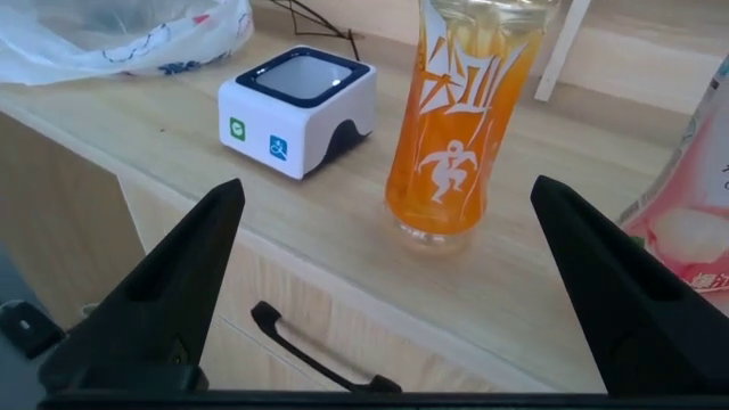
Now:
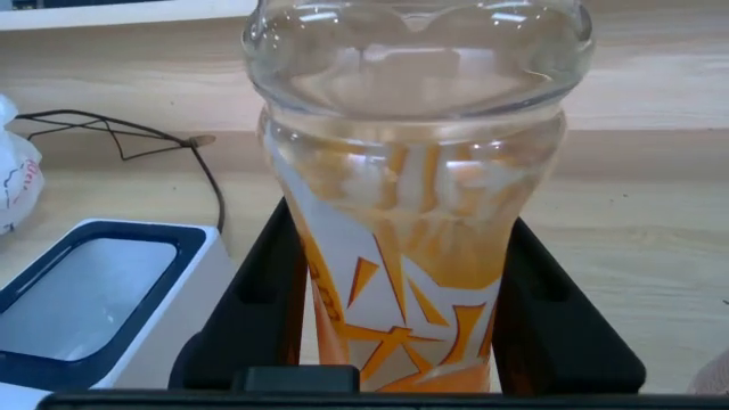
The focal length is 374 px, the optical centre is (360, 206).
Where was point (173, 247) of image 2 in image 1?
[350, 70]
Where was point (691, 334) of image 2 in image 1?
hidden
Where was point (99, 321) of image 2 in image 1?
[310, 89]
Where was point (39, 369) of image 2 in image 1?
[284, 97]
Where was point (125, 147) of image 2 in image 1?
[299, 24]
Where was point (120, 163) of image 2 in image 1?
[294, 36]
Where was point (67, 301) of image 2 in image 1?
[293, 77]
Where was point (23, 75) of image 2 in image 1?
out of view
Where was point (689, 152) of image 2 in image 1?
out of view
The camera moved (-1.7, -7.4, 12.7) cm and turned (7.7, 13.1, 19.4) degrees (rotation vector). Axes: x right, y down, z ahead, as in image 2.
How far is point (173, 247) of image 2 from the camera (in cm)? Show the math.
Match in image 1: (350, 70)
Lens distortion: small
With the camera's turn undone = (350, 70) rotated by (-7.7, -13.1, -19.4) degrees = (229, 145)
Shift in y = 145 - 247 = -102 px
Pixels from centre = 145 - 206 = -61 px
Depth = (focal length × move down - pixels from centre × move ahead) / shift = (374 × (-7.4) - (-61) × 12.7) / (-102) = (-2767.6 - (-774.7)) / (-102) = -1992.9 / (-102) = 19.5 cm
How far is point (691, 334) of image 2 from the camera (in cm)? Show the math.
Match in image 1: hidden, so can't triangulate
Estimated depth ≈ 21.0 cm
